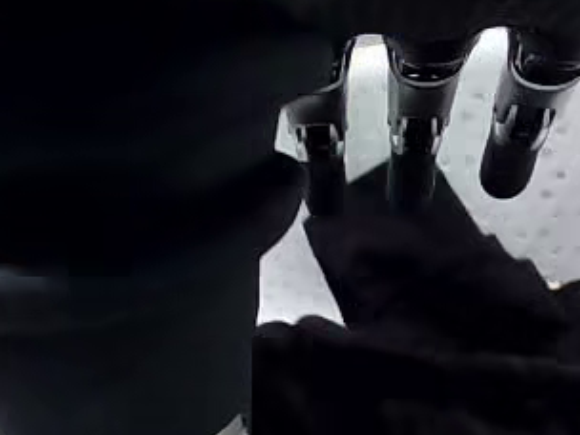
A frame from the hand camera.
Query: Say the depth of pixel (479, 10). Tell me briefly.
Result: Roughly 78 mm.
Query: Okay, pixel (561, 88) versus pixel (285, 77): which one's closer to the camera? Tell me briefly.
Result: Pixel (285, 77), by the look of it.
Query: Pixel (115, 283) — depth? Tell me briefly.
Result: About 52 mm from the camera.
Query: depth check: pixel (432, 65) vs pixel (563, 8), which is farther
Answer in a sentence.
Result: Pixel (432, 65) is further.
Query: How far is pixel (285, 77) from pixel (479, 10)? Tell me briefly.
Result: Roughly 34 mm in a straight line.
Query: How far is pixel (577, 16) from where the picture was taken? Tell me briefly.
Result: 81 mm.
